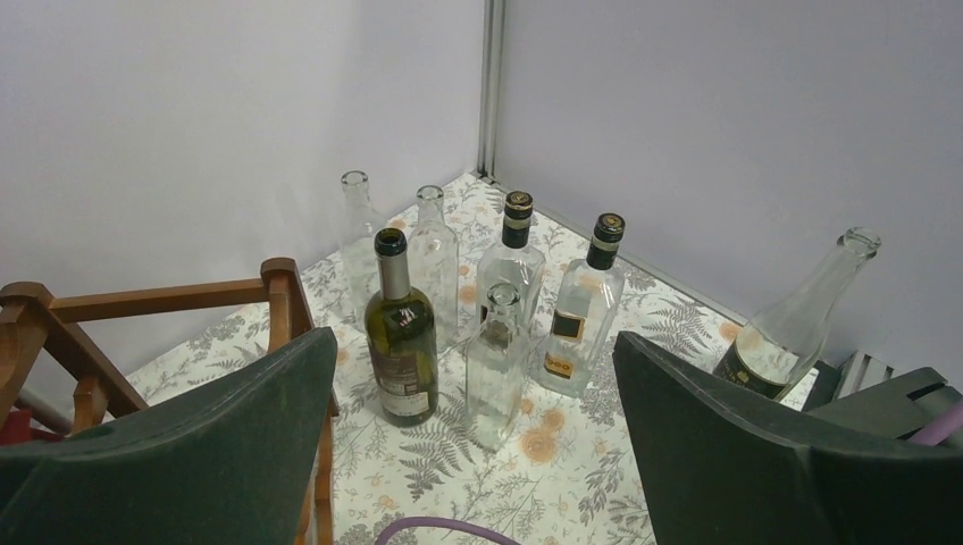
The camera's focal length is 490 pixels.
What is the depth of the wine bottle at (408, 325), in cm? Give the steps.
Actual size ≈ 6.8 cm
Edge pixels: (367, 331), (433, 322)
Size in pixels = √((433 − 367)² + (331 − 322)²) = 67 px
Depth = focal length × actual size / size in pixels = 490 × 6.8 / 67 = 49.7 cm
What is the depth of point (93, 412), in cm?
46.8
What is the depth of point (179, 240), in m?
0.62
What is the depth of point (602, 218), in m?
0.48
